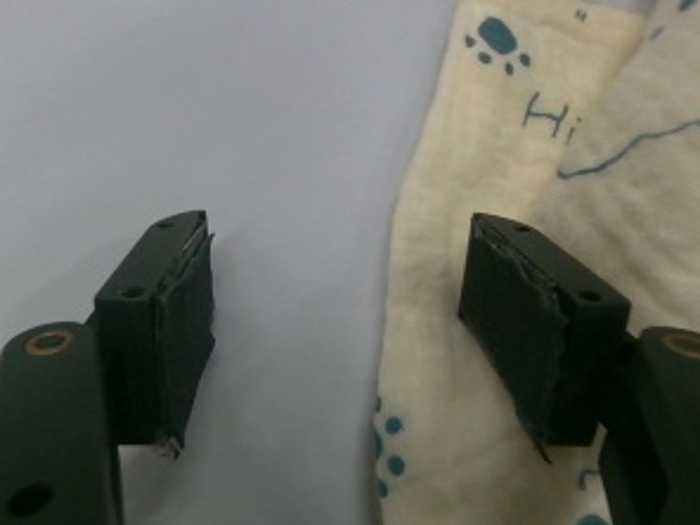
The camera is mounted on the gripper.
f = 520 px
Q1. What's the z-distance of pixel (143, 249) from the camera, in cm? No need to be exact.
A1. 8 cm, roughly.

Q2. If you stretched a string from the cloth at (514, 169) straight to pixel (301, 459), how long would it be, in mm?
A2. approx 97 mm

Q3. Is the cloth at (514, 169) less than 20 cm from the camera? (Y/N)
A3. Y

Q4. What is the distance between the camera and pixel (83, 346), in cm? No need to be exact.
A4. Its depth is about 7 cm.

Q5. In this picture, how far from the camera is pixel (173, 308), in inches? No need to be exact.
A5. It's 3 in away.

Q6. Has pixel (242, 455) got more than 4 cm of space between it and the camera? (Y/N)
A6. Y

